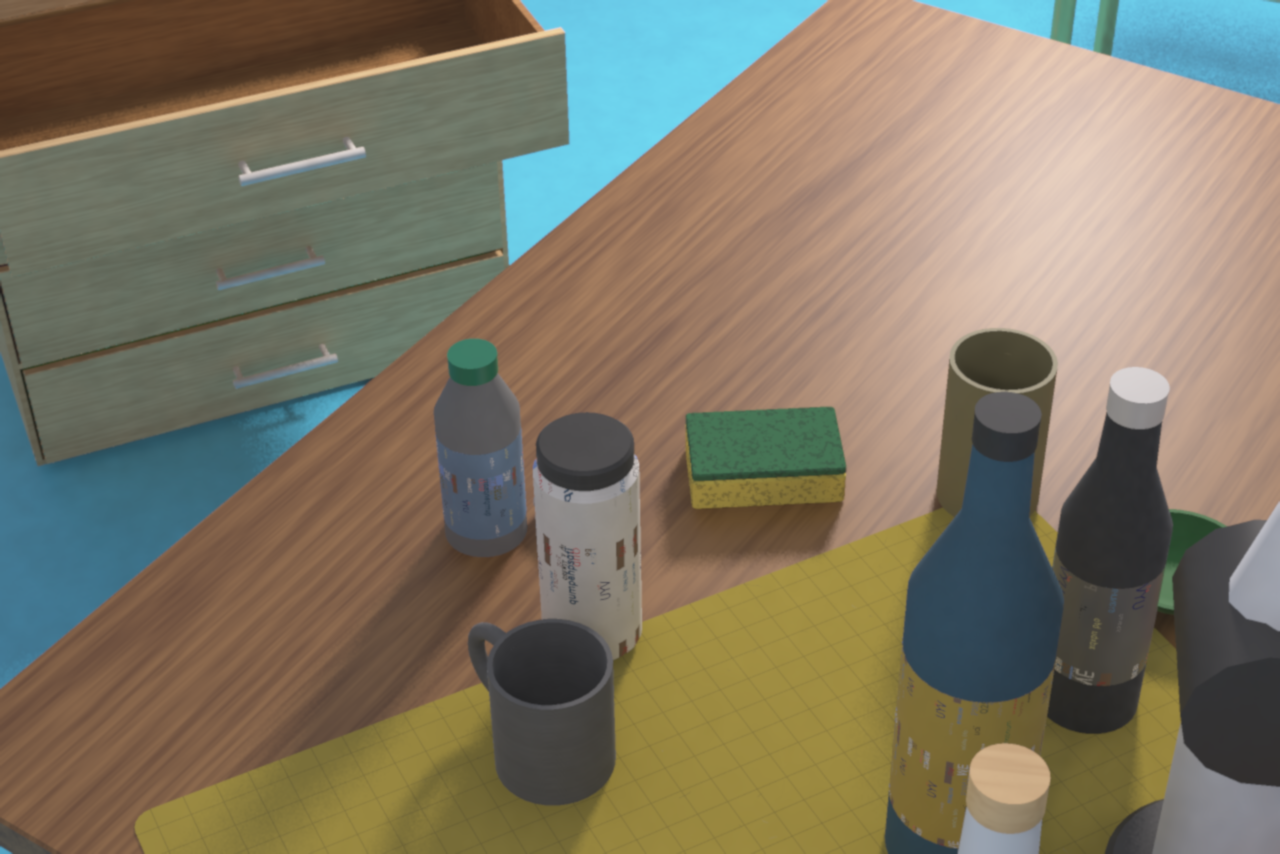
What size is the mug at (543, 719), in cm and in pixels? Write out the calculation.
True size ~ 10.2 cm
Endpoints: (538, 620), (548, 805)
Size in the image = sqrt((548 - 538)**2 + (805 - 620)**2) = 185 px
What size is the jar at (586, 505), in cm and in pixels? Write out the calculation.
True size ~ 12.8 cm
Endpoints: (585, 412), (589, 626)
Size in the image = sqrt((589 - 585)**2 + (626 - 412)**2) = 214 px
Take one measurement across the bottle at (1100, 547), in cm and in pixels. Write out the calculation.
True size ~ 5.9 cm
Endpoints: (1056, 539), (1166, 560)
Size in the image = sqrt((1166 - 1056)**2 + (560 - 539)**2) = 112 px
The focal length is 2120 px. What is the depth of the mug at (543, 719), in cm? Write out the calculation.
Depth = focal length * true size / size in the image = 2120 * 10.2 / 185 = 116.9 cm
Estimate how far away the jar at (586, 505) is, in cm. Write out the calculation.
Depth = focal length * true size / size in the image = 2120 * 12.8 / 214 = 126.8 cm
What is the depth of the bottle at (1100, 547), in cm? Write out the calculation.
Depth = focal length * true size / size in the image = 2120 * 5.9 / 112 = 111.7 cm
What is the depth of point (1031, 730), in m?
1.057
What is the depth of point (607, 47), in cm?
339.8
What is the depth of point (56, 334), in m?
2.501
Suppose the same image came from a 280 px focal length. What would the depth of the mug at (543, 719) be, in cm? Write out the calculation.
Depth = focal length * true size / size in the image = 280 * 10.2 / 185 = 15.4 cm
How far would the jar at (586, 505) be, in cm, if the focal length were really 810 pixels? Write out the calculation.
Depth = focal length * true size / size in the image = 810 * 12.8 / 214 = 48.4 cm
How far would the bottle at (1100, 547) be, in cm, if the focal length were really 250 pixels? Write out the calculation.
Depth = focal length * true size / size in the image = 250 * 5.9 / 112 = 13.2 cm
